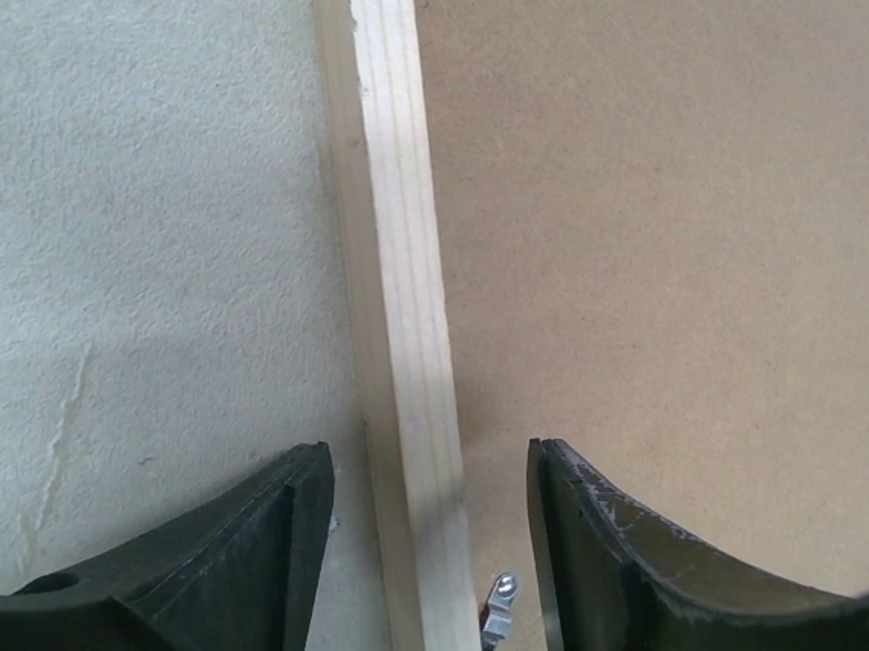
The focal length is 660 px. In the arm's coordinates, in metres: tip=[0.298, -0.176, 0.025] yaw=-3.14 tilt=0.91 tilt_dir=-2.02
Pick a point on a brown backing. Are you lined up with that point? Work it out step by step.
Brown backing: pixel (722, 135)
Spot straight below the gripper: (421, 451)
Gap right in the picture ≈ 0.112 m
Gap up in the picture ≈ 0.090 m
Picture right, in the arm's axes = (cos(yaw), sin(yaw)) = (cos(-3.14), sin(-3.14)) = (-1.000, -0.002)
Picture up, in the arm's axes = (-sin(yaw), cos(yaw)) = (0.002, -1.000)
Move = gap right × picture right + gap up × picture up = 0.112 × (-1.000, -0.002) + 0.090 × (0.002, -1.000) = (-0.112, -0.090) m
Target = tip + move = (0.298, -0.176) + (-0.112, -0.090) = (0.186, -0.266) m
Distance to move = √((-0.112)² + (-0.090)²) = 0.144 m
Lined up (within 0.02 m)? 0.144 ≥ 0.02, so no
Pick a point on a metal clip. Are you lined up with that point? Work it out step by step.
Metal clip: pixel (496, 621)
Spot straight below the gripper: (421, 451)
Gap right in the picture ≈ 0.030 m
Gap up in the picture ≈ -0.052 m
Picture right, in the arm's axes = (cos(yaw), sin(yaw)) = (cos(-3.14), sin(-3.14)) = (-1.000, -0.002)
Picture up, in the arm's axes = (-sin(yaw), cos(yaw)) = (0.002, -1.000)
Move = gap right × picture right + gap up × picture up = 0.030 × (-1.000, -0.002) + (-0.052) × (0.002, -1.000) = (-0.030, 0.052) m
Target = tip + move = (0.298, -0.176) + (-0.030, 0.052) = (0.268, -0.124) m
Distance to move = √((-0.030)² + 0.052²) = 0.060 m
Lined up (within 0.02 m)? 0.060 ≥ 0.02, so no
